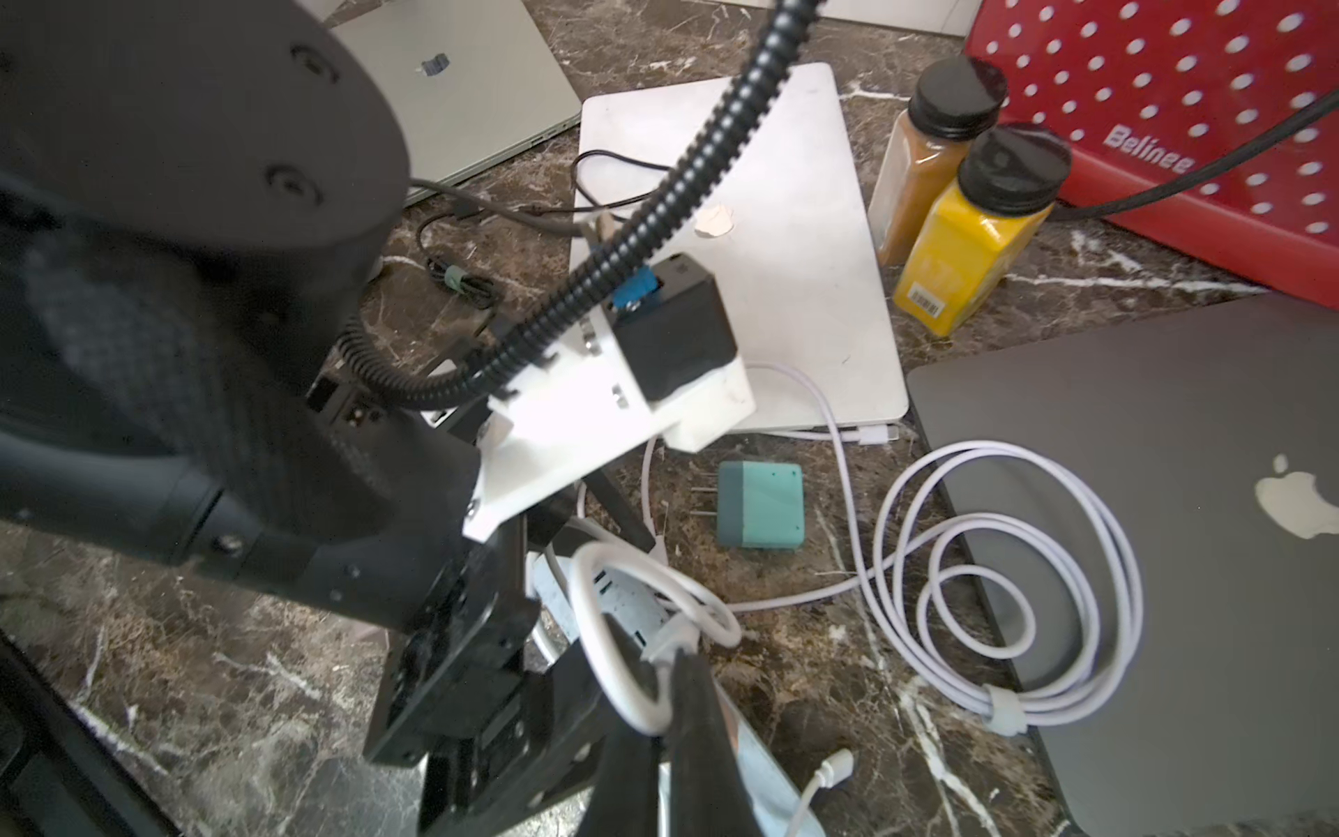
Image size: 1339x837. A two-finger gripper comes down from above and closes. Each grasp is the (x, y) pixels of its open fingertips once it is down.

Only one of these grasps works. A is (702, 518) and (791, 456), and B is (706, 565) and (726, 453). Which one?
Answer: A

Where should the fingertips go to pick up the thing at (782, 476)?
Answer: [[695, 505], [824, 521]]

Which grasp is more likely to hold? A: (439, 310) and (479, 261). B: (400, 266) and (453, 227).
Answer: A

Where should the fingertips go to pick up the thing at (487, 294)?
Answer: [[441, 302], [471, 264]]

